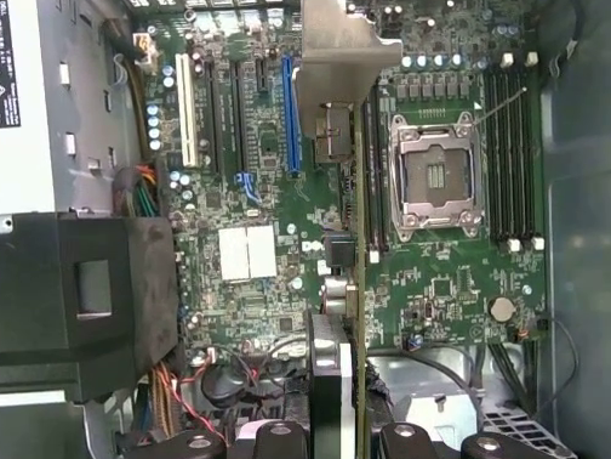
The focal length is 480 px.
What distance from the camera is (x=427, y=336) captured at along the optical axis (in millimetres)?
399

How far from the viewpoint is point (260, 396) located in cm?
35.6

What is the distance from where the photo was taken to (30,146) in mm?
244

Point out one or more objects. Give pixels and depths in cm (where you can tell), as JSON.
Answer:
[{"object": "motherboard", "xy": [446, 279], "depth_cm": 39.8}, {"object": "silvery bracket", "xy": [342, 47]}, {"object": "processor socket", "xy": [433, 170], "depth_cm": 39.2}, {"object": "gpu", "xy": [336, 377], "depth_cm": 12.6}]

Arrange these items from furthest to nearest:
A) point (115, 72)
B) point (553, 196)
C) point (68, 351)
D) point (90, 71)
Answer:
point (553, 196)
point (115, 72)
point (90, 71)
point (68, 351)

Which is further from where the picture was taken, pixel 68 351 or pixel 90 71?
pixel 90 71

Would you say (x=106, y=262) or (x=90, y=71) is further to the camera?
(x=90, y=71)

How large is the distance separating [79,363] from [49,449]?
0.382 feet

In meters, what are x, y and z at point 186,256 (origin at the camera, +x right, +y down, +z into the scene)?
(-0.097, 0.023, 0.391)

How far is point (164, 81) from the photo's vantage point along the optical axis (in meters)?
0.380

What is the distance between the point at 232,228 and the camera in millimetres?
385

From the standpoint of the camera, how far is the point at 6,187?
9.56 inches

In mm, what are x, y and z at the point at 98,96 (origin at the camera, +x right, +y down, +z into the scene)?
(-135, -87, 316)

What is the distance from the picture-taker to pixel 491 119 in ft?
1.288

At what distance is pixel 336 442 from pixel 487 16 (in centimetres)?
37.9

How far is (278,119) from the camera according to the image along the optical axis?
390 millimetres

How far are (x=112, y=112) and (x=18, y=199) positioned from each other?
0.114m

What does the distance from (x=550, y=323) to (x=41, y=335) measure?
0.375 meters
